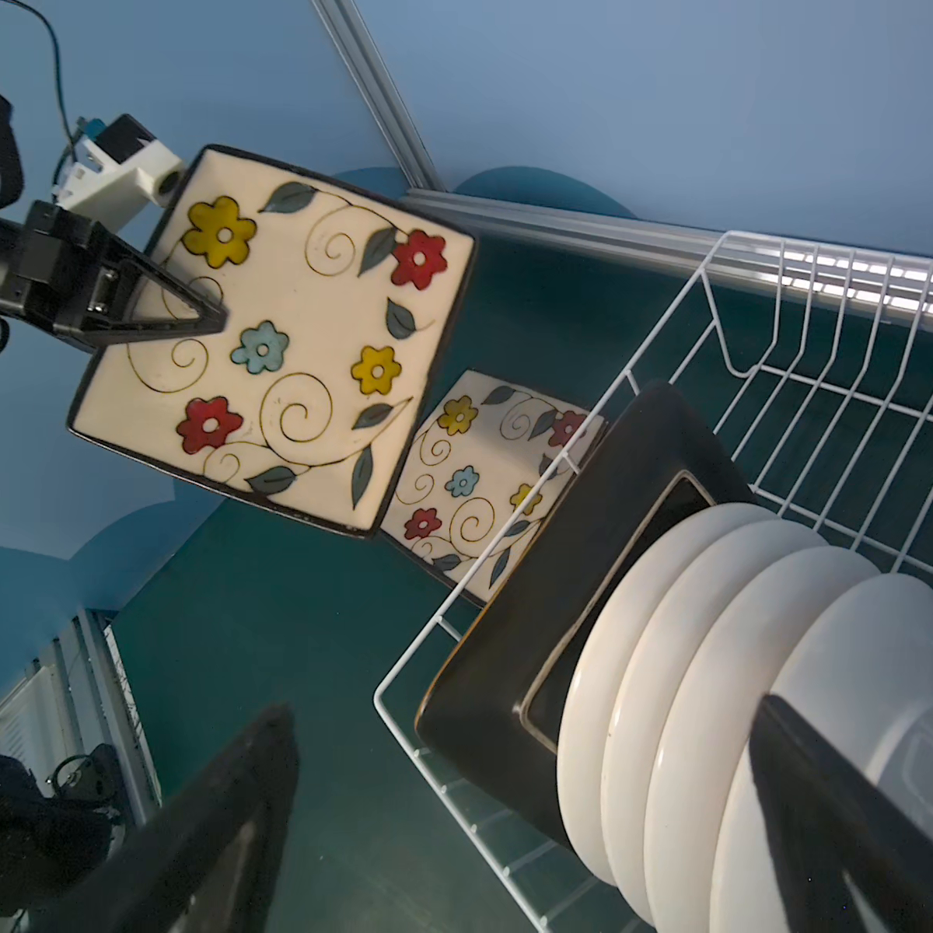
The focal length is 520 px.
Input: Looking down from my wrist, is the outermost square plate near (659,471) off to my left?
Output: No.
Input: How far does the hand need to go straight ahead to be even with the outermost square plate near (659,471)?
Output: 16.4 centimetres.
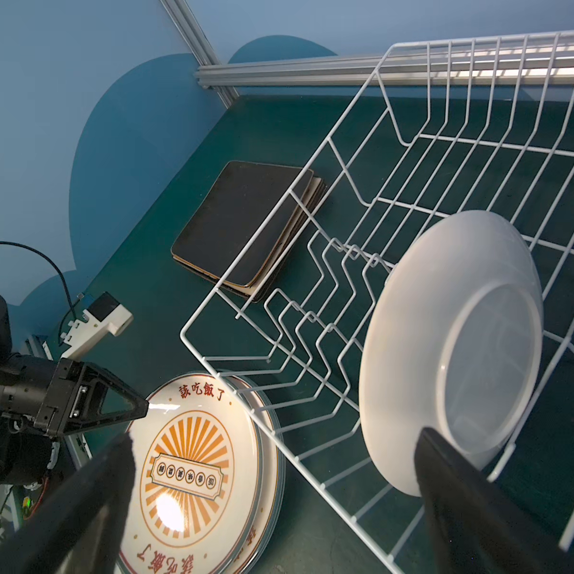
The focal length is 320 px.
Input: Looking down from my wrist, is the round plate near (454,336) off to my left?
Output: No.
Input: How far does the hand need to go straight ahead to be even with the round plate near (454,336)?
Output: 9.9 centimetres.
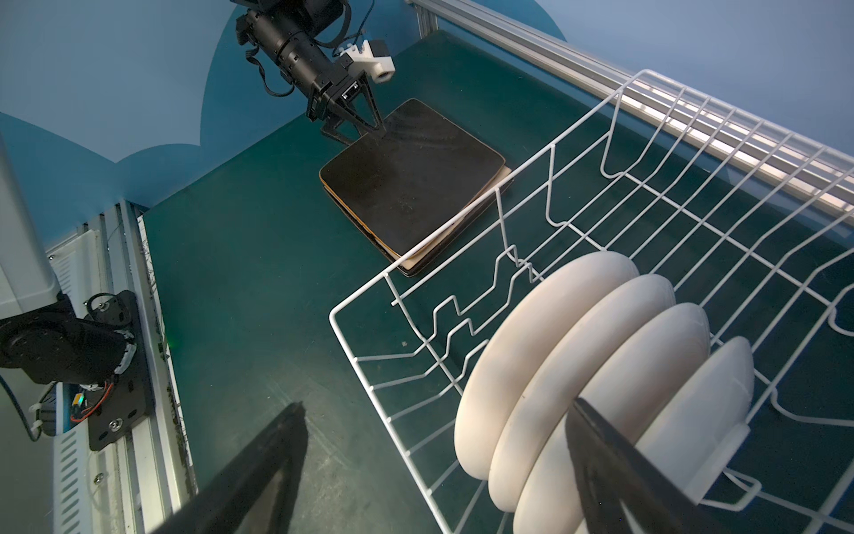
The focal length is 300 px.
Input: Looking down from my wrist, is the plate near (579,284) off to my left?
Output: No.
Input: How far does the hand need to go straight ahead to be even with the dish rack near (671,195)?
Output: 31.5 centimetres.
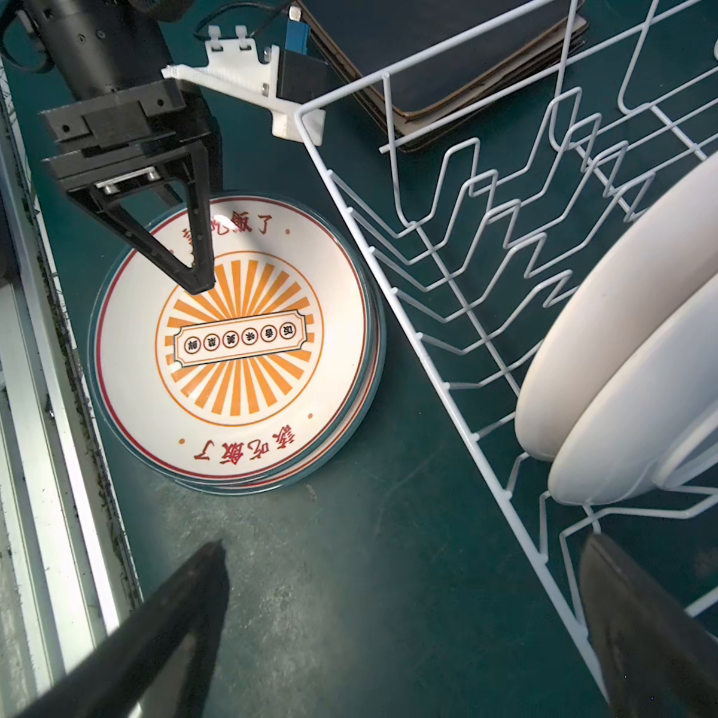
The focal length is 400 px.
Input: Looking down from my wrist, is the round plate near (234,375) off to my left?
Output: Yes.
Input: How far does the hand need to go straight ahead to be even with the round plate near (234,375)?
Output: 19.5 centimetres.
